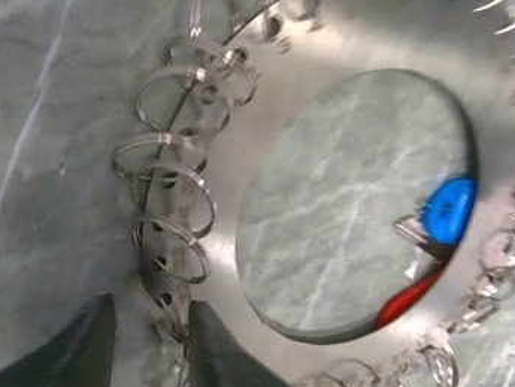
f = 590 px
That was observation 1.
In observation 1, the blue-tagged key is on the right.
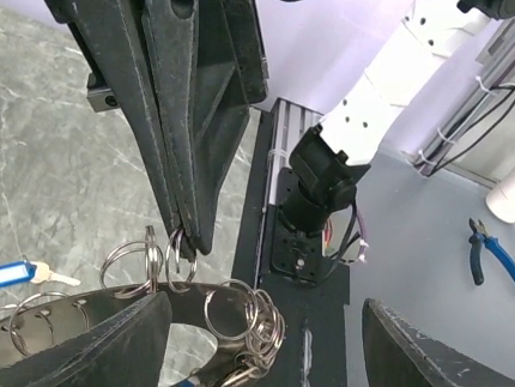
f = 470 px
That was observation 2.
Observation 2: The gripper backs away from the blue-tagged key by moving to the right.
